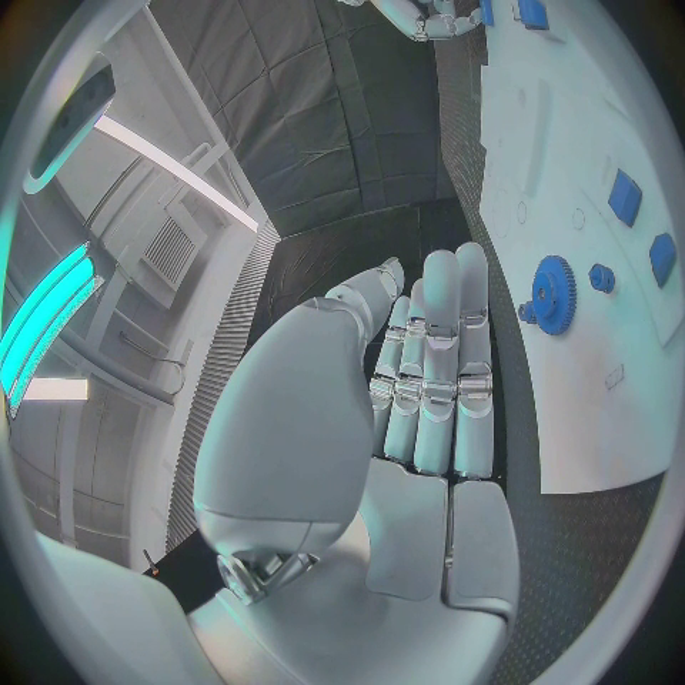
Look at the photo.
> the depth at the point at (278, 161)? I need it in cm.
101.2 cm
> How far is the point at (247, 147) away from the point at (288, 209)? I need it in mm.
473 mm
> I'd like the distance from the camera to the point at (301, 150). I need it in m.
0.944 m
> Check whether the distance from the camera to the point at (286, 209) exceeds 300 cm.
Nope
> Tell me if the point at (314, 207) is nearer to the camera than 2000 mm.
Yep
